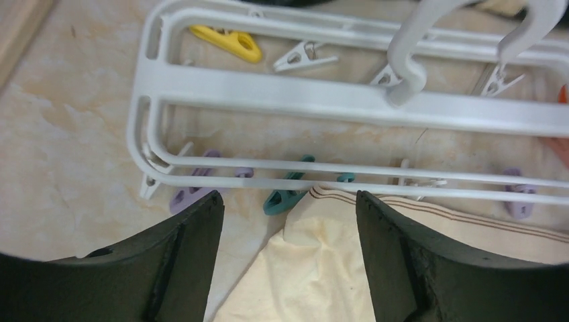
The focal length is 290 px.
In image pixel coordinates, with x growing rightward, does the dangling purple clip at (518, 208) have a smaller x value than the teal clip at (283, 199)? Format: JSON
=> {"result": "no"}
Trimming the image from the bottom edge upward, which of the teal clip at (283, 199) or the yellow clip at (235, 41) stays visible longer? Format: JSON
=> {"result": "the yellow clip"}
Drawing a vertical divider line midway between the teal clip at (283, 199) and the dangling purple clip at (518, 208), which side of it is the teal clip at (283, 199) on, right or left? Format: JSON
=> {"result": "left"}
